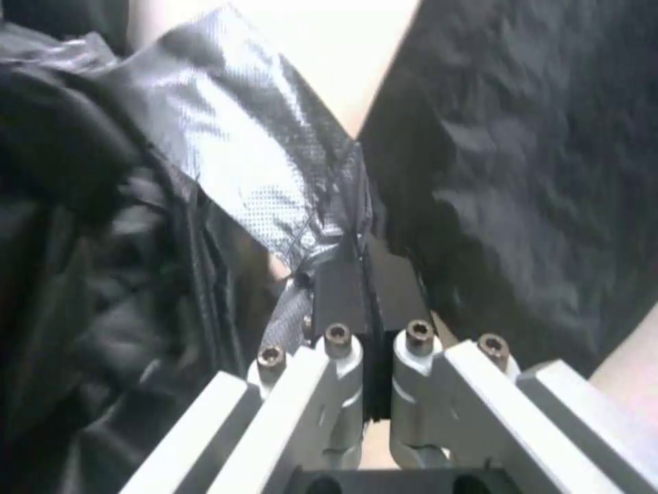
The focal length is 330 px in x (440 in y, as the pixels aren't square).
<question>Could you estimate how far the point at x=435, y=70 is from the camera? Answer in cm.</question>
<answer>33.8 centimeters.</answer>
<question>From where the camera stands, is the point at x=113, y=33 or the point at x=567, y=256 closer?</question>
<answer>The point at x=567, y=256.</answer>
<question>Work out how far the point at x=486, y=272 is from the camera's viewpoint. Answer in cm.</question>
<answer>32.6 centimeters.</answer>
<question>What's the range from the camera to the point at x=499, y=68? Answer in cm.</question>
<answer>30.8 centimeters.</answer>
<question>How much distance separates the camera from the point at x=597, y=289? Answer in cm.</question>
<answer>29.5 centimeters.</answer>
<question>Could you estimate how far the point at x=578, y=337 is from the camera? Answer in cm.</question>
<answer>30.4 centimeters.</answer>
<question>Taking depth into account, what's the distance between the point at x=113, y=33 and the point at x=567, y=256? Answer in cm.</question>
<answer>80.7 centimeters.</answer>
